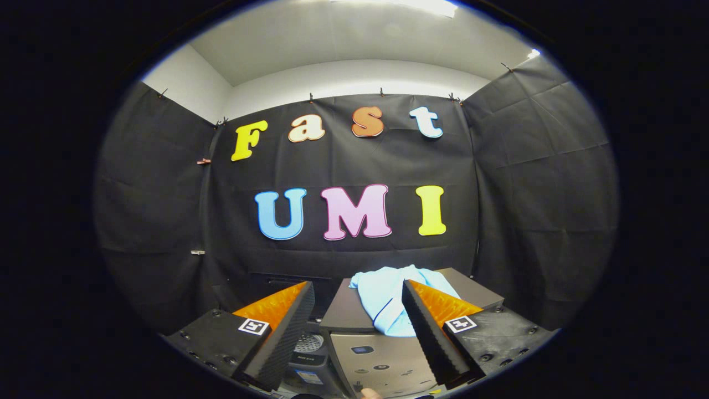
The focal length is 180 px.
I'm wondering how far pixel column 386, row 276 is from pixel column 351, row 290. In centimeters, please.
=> 11.2 cm.
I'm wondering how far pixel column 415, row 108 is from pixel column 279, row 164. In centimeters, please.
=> 98.5 cm.
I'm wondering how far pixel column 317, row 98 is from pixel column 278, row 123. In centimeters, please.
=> 36.7 cm.
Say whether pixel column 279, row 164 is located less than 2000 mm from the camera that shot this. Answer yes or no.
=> Yes.
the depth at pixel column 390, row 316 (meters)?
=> 0.297 m.
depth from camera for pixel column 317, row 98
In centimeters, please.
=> 110.2 cm.
